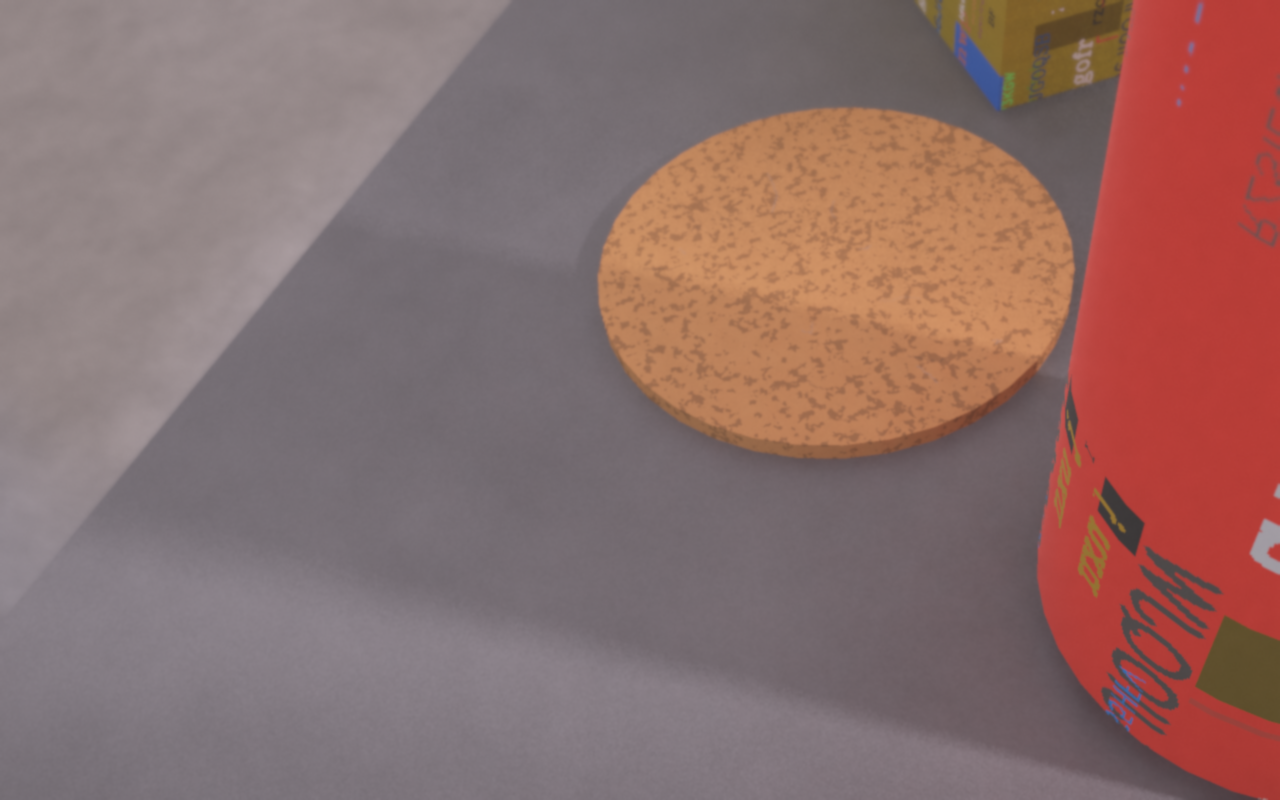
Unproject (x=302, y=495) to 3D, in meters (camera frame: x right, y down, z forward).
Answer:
(-0.064, 0.018, 0.242)

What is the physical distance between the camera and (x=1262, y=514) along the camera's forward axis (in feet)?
0.441

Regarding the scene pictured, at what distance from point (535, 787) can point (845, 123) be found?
158 millimetres

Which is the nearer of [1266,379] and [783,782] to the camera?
[1266,379]

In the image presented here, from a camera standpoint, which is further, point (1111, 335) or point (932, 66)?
point (932, 66)

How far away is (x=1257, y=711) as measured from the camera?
16.0 cm

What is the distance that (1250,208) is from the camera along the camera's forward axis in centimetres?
11.2

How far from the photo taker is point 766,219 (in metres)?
0.265

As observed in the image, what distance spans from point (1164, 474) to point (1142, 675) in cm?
4.1

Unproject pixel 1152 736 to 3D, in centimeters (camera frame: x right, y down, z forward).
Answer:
(7.2, 4.7, 18.0)

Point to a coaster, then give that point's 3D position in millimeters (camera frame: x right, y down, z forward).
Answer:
(836,282), at (38, -23, 251)

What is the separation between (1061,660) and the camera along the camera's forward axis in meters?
0.199

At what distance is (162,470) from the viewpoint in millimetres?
251

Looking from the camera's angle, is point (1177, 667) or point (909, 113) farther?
point (909, 113)

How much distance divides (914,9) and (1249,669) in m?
0.200

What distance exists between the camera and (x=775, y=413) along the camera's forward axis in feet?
0.764

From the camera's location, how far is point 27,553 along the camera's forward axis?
114.3cm

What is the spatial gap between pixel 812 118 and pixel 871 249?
1.70 inches
